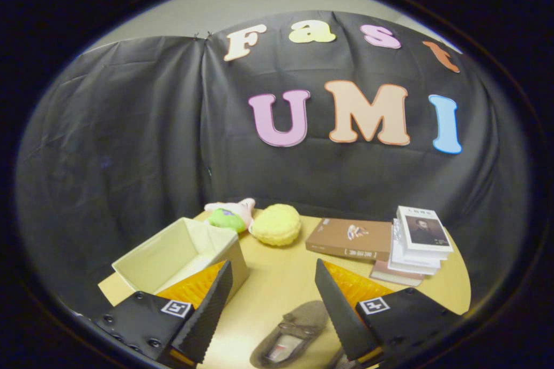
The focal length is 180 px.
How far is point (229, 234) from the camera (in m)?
0.389
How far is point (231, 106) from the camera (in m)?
0.844
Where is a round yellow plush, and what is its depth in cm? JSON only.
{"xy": [275, 227], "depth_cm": 51.8}
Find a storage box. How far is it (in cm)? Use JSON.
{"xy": [190, 245], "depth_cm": 46.7}
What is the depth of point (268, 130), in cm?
81.4
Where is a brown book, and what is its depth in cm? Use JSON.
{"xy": [349, 238], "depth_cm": 47.2}
